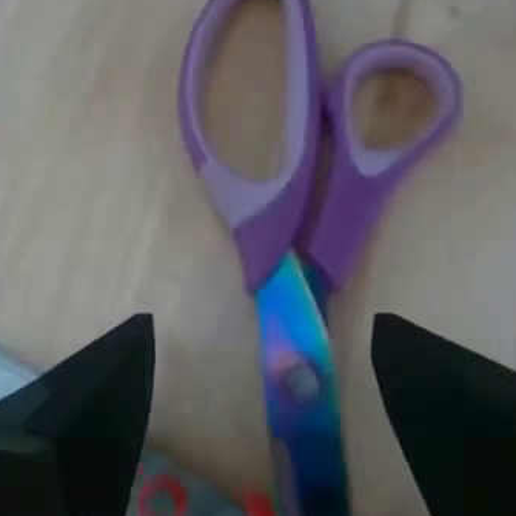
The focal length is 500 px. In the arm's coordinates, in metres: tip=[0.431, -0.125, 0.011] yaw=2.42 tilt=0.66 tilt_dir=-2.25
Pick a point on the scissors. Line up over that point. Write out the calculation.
Scissors: at (294, 271)
Going straight down, the gripper lands at: (266, 339)
Gap right in the image ≈ 0.007 m
Gap up in the image ≈ 0.016 m
Image right, in the arm's axes = (cos(yaw), sin(yaw)) = (cos(2.42), sin(2.42)) = (-0.751, 0.661)
Image up, in the arm's axes = (-sin(yaw), cos(yaw)) = (-0.661, -0.751)
Move = gap right × image right + gap up × image up = 0.007 × (-0.751, 0.661) + 0.016 × (-0.661, -0.751) = (-0.016, -0.007) m
Target = tip + move = (0.431, -0.125) + (-0.016, -0.007) = (0.415, -0.132) m
Distance to move = √((-0.016)² + (-0.007)²) = 0.017 m
Lined up already (within 0.02 m)? 0.017 < 0.02, so yes
